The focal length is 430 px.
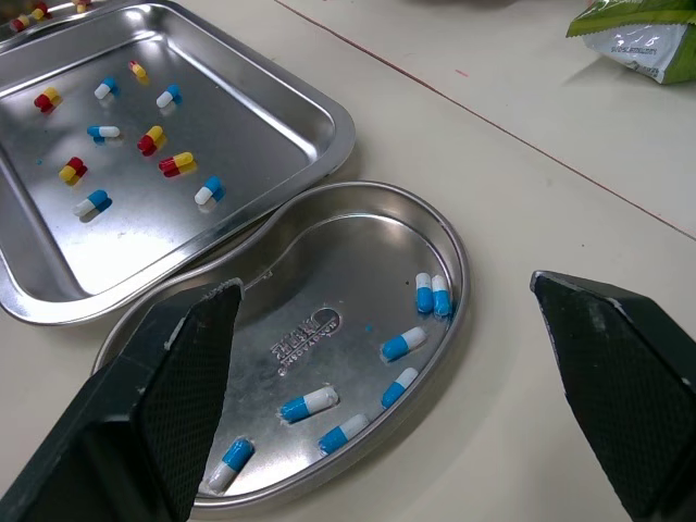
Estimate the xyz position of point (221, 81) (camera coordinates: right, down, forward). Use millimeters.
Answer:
(-102, -145, 336)

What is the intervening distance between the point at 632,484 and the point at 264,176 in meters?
0.240

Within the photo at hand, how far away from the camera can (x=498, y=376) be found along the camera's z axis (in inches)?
7.03

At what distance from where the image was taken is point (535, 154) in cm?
25.9

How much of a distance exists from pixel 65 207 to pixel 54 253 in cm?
4.2

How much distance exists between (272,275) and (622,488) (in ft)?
0.569

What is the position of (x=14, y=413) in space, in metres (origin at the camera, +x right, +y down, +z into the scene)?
(-0.145, 0.066, 0.182)

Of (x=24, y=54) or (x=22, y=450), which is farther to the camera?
(x=24, y=54)

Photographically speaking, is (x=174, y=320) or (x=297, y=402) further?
(x=297, y=402)

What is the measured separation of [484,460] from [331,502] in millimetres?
60

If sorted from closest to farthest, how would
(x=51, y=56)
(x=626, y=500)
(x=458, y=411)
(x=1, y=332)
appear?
(x=626, y=500) → (x=458, y=411) → (x=1, y=332) → (x=51, y=56)

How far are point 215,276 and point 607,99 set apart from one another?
0.283 metres

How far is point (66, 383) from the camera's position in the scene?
0.621 ft

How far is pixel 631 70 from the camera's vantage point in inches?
12.01

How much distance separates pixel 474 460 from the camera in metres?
0.160

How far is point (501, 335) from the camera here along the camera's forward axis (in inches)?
7.45

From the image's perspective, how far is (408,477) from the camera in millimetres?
159

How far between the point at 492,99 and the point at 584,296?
25.3cm

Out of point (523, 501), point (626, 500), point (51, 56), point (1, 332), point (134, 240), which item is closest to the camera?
point (626, 500)

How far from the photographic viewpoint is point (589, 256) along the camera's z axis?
21.2 cm

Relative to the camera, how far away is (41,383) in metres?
0.190

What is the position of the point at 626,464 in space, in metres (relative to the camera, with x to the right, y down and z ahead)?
(0.047, 0.034, 0.070)

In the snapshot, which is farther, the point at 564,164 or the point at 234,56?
the point at 234,56
